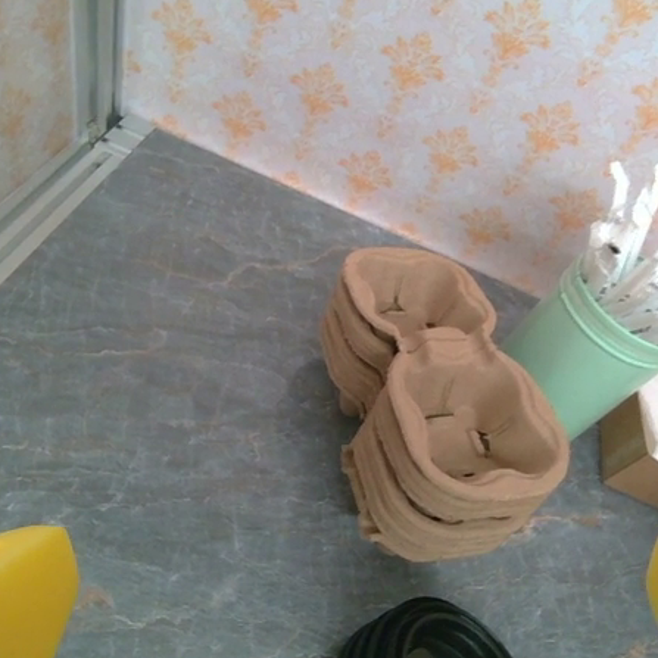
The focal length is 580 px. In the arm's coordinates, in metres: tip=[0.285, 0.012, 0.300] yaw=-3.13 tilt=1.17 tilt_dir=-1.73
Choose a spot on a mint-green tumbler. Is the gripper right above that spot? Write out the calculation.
Mint-green tumbler: pixel (579, 365)
Where the gripper would land: below the image
Offset right in the image ≈ 0.242 m
Offset up in the image ≈ 0.225 m
Image right, in the arm's axes = (cos(yaw), sin(yaw)) = (cos(-3.13), sin(-3.13)) = (-1.000, -0.012)
Image up, in the arm's axes = (-sin(yaw), cos(yaw)) = (0.012, -1.000)
Move = offset right * image right + offset up * image up = 0.242 * (-1.000, -0.012) + 0.225 * (0.012, -1.000) = (-0.239, -0.228) m
Target = tip + move = (0.285, 0.012) + (-0.239, -0.228) = (0.046, -0.216) m
Length of the move = sqrt((-0.239)^2 + (-0.228)^2) = 0.330 m
Lined up (within 0.02 m)? 0.330 >= 0.02, so no
